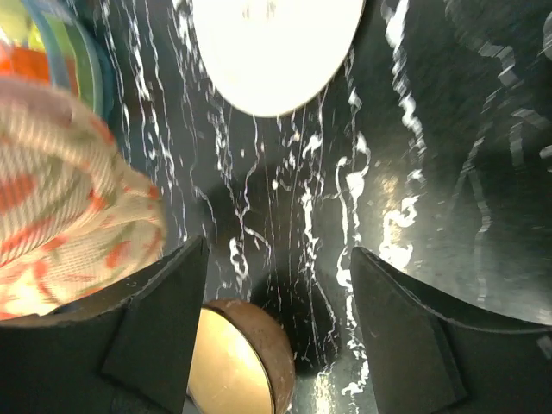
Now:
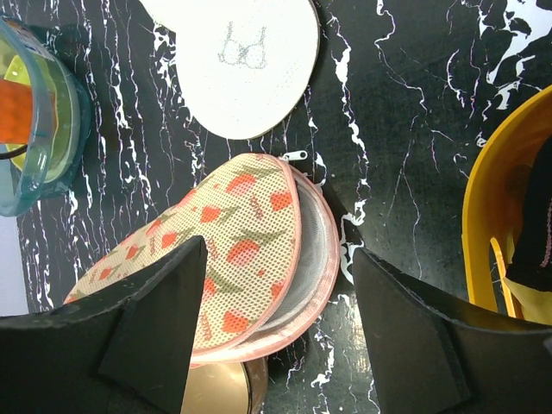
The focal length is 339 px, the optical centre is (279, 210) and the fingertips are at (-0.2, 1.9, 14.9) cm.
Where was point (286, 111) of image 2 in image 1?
[322, 84]
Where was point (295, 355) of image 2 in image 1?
[325, 359]
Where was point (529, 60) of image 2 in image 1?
out of view
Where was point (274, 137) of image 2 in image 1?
[307, 115]
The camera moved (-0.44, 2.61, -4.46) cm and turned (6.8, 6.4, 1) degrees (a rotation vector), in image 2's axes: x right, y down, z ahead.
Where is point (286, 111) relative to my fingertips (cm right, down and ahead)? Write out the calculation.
Same point in image 1: (322, 84)
Lens distortion: small
Corrected for the turn = (322, 84) rotated by (-6.8, -6.4, -1) degrees = (281, 128)
Disparity in y = 128 - 111 = 17 px
Pixels from centre = 128 - 210 = -82 px
Depth = (focal length * move down - pixels from centre * move ahead) / disparity = (339 * 2.61 - (-82) * (-4.46)) / 17 = (884.79 - 365.72) / 17 = 519.07 / 17 = 30.5 cm
Right of the camera = (x - centre x) * depth / focal length = (286 - 279) * 30.5 / 339 = 0.6 cm
Down from the camera = (y - centre y) * depth / focal length = (111 - 210) * 30.5 / 339 = -8.9 cm
Offset = (right, down, depth) - fingertips = (0.6, -8.9, 30.5) - (-0.2, 1.9, 14.9) = (0.8, -10.8, 15.6) cm
If I closed now, would that point be between the fingertips? no
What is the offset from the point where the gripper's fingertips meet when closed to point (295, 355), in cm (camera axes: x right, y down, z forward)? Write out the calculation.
Same point in image 1: (325, 359)
Lens distortion: small
Corrected for the turn = (325, 359) rotated by (-6.8, -6.4, -1) degrees = (292, 408)
Disparity in y = 408 - 355 = 53 px
Pixels from centre = 408 - 210 = 198 px
Depth = (focal length * move down - pixels from centre * move ahead) / disparity = (339 * 2.61 - 198 * (-4.46)) / 53 = (884.79 - (-883.08)) / 53 = 1767.87 / 53 = 33.4 cm
Right of the camera = (x - centre x) * depth / focal length = (295 - 279) * 33.4 / 339 = 1.6 cm
Down from the camera = (y - centre y) * depth / focal length = (355 - 210) * 33.4 / 339 = 14.3 cm
Offset = (right, down, depth) - fingertips = (1.6, 14.3, 33.4) - (-0.2, 1.9, 14.9) = (1.8, 12.4, 18.5) cm
If I closed now, would that point be between the fingertips? no
